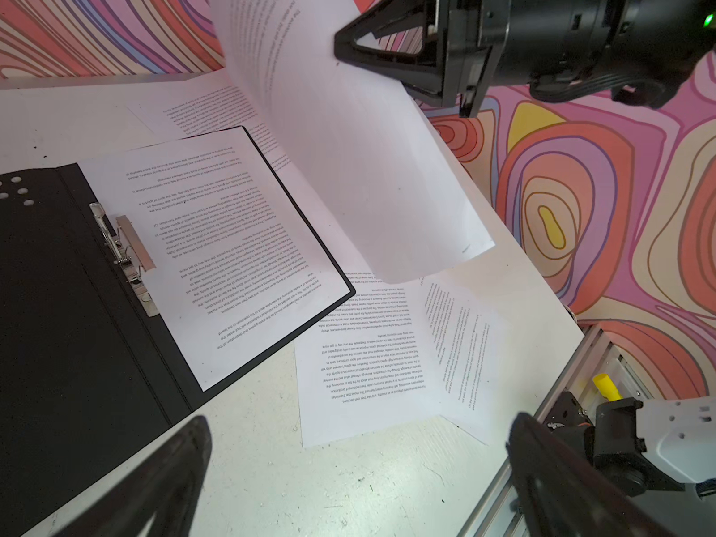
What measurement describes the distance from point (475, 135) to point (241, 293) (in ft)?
2.018

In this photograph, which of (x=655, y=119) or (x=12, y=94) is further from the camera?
(x=655, y=119)

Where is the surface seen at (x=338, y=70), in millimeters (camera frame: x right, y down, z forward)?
(-15, -135, 215)

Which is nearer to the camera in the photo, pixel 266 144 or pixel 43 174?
pixel 43 174

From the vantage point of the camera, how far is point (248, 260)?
38.8 cm

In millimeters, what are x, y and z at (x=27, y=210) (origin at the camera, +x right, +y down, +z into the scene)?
(-347, -57, 311)

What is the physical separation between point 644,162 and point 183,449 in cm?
69.6

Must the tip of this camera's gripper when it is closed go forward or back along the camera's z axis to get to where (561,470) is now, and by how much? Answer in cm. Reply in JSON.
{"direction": "back", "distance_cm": 2.5}

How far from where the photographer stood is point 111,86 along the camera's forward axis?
0.412 m

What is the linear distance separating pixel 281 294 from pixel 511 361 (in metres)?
0.384

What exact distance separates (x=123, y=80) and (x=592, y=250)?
852 millimetres

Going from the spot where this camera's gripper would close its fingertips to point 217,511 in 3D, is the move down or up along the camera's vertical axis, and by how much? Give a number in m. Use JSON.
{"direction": "down", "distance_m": 0.162}

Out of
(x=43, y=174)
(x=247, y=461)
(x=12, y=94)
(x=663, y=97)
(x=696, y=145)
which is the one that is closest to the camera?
(x=663, y=97)

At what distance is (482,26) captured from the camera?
15.4cm

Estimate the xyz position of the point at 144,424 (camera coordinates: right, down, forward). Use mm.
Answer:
(-201, 137, 282)

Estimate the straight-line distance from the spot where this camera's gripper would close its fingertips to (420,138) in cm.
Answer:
18.4

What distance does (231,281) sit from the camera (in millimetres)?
369

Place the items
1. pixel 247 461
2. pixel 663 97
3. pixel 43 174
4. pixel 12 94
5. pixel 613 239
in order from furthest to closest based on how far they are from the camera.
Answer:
pixel 613 239
pixel 12 94
pixel 43 174
pixel 247 461
pixel 663 97

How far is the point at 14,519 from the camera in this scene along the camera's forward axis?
23.1 centimetres

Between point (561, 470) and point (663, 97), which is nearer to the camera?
point (561, 470)

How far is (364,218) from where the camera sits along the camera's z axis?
0.262 m

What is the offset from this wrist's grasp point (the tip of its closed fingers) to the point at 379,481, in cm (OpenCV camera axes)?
(2.5, 17.9, 25.3)

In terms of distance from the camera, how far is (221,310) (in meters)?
0.350

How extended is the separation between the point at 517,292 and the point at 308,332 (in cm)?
41.4

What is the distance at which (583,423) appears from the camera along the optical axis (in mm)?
488

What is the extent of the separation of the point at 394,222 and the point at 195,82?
17.46 inches

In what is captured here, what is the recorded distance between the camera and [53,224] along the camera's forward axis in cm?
31.6
